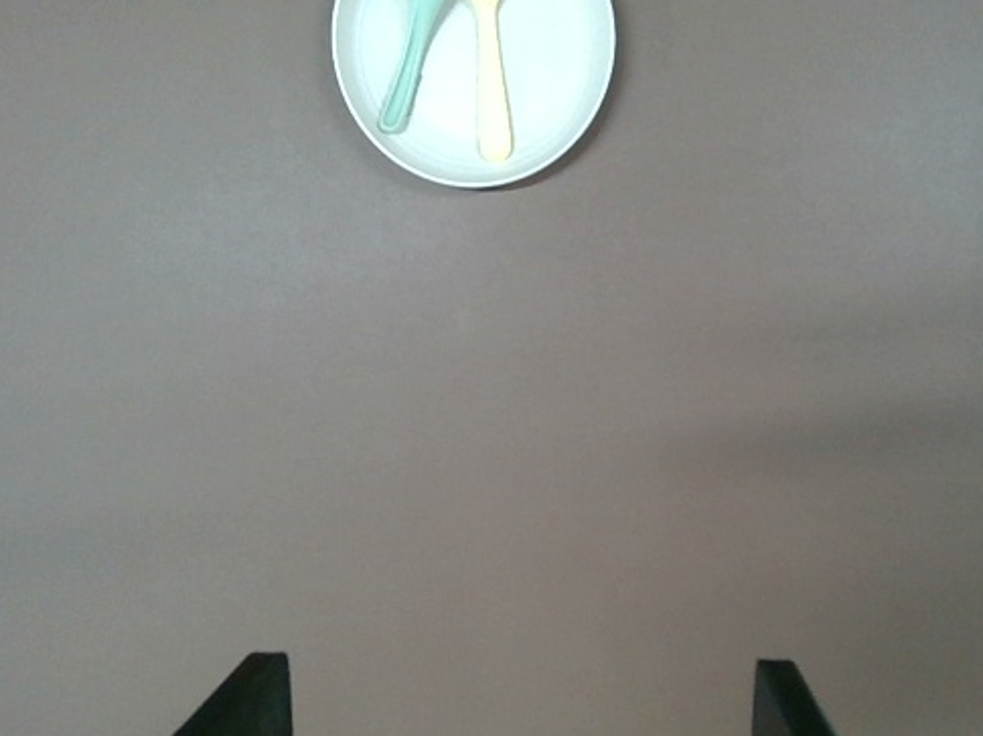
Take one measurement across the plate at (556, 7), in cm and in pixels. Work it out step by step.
True size ≈ 20.0 cm
Edge pixels: (333, 49), (615, 49)
Apparent size = 615 - 333 = 282 px
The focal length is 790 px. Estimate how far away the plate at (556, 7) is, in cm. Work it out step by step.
Depth = focal length * true size / apparent size = 790 * 20.0 / 282 = 56.0 cm
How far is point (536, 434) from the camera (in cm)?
61.9
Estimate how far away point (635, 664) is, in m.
0.65
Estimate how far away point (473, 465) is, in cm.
62.5
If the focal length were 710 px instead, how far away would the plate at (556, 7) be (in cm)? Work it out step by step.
Depth = focal length * true size / apparent size = 710 * 20.0 / 282 = 50.4 cm
